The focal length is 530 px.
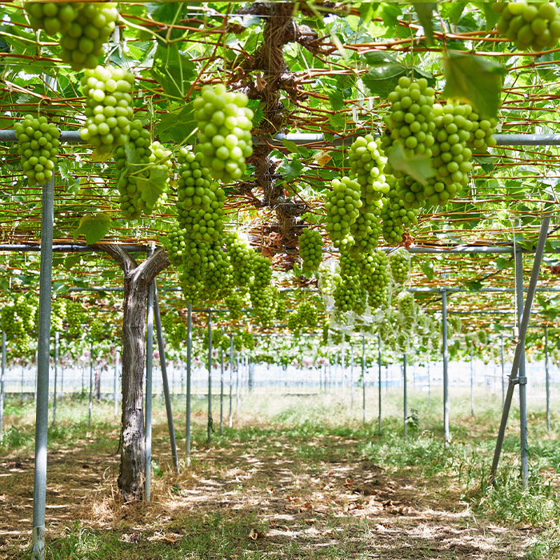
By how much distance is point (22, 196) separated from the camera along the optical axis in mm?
4465

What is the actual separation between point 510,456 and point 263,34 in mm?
8134

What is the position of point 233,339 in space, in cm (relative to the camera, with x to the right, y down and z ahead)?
(-127, 162, 1452)

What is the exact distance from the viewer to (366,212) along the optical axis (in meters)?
2.34

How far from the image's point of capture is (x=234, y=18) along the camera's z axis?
1.91 meters

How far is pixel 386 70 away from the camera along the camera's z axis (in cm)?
190

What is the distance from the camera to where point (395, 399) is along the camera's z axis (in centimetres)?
2242

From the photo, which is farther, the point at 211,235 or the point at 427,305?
the point at 427,305

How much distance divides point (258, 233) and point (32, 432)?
9.36 m

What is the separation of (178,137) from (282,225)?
2.44m

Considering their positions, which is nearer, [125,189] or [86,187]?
[125,189]

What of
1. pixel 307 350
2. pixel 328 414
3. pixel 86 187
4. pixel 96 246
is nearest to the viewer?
pixel 86 187

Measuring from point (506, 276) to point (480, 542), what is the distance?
411 cm

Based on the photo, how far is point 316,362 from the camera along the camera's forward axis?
78.6 ft

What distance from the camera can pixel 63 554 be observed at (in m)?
3.90

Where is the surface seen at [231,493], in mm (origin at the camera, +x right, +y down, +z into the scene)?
(-578, 2544, 6359)

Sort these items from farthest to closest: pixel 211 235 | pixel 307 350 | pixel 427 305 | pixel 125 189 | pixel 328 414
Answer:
pixel 307 350 → pixel 328 414 → pixel 427 305 → pixel 211 235 → pixel 125 189

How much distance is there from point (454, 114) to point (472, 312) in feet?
32.3

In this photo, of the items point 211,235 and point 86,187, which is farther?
point 86,187

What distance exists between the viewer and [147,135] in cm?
162

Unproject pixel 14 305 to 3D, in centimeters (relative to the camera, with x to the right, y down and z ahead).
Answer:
(-392, 37, 785)

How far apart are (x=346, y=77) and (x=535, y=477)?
15.6ft

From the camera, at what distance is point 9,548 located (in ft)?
13.5
